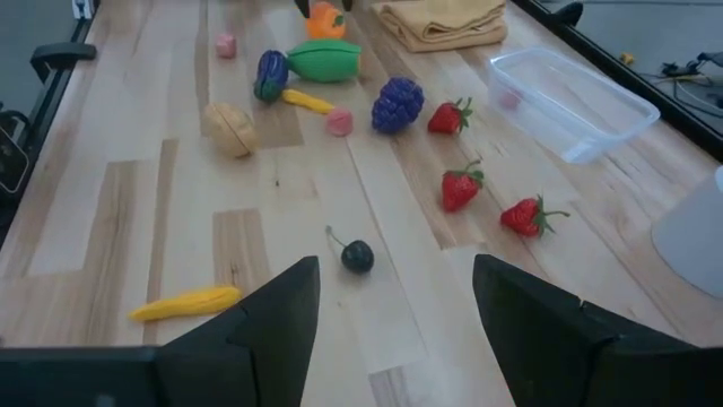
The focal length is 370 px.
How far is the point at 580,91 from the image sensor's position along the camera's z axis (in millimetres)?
493

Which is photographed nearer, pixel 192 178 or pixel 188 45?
pixel 192 178

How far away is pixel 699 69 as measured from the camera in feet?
8.680

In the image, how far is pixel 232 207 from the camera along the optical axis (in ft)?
1.018

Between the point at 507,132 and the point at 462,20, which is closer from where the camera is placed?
the point at 507,132

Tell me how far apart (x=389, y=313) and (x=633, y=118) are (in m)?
0.380

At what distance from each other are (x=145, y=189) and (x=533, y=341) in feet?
1.065

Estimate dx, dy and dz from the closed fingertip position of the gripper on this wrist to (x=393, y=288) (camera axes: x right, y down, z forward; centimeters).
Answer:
(1.3, 4.4, 16.9)

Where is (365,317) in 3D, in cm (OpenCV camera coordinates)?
(0.2, 7.9, 26.1)

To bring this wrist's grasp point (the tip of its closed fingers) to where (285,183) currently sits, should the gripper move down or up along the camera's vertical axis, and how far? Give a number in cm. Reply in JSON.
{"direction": "up", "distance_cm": 3.9}

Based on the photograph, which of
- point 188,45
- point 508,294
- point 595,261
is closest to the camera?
point 508,294

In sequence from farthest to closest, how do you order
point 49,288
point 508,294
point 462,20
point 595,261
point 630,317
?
point 462,20 > point 595,261 > point 630,317 > point 49,288 > point 508,294

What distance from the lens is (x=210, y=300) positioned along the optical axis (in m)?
0.246

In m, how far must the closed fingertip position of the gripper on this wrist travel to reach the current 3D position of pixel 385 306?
0.168

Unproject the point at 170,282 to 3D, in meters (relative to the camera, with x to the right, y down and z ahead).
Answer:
(-0.136, 0.054, 0.259)

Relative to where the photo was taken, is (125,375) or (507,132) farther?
(507,132)

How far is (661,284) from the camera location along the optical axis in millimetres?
313

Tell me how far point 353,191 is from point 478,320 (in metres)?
0.152

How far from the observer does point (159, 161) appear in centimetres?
33.4

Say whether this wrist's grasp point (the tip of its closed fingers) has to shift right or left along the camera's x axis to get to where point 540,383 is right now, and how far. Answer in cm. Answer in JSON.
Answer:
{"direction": "right", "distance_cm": 2.5}

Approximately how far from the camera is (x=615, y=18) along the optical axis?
10.469ft

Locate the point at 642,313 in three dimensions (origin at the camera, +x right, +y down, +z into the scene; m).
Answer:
(0.224, 0.086, 0.291)

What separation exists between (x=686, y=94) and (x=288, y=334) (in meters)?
3.305

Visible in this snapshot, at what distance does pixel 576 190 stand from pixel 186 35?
0.518 meters

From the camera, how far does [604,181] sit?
0.396 m

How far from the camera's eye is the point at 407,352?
9.77 inches

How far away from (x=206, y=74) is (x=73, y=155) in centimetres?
17.3
